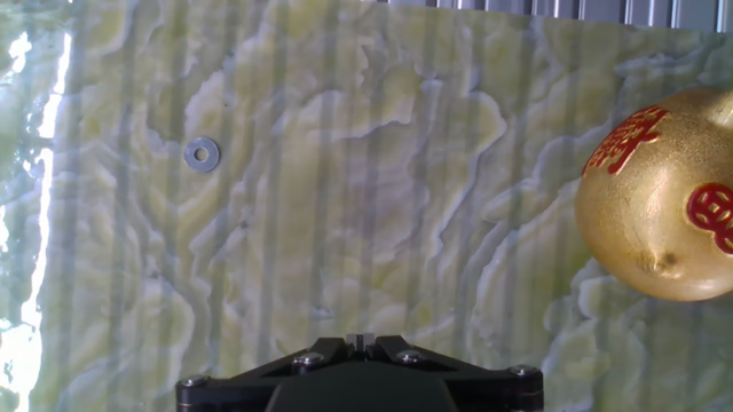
- in camera coordinates (x right, y down, z forward), what is the position of the small grey round coin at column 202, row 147? use inches.
= -5.3, -1.7, 16.4
- where is the piggy bank relative to the camera? answer as x, y, z in inches, using x right, y down, z forward.
= 6.9, -0.3, 12.7
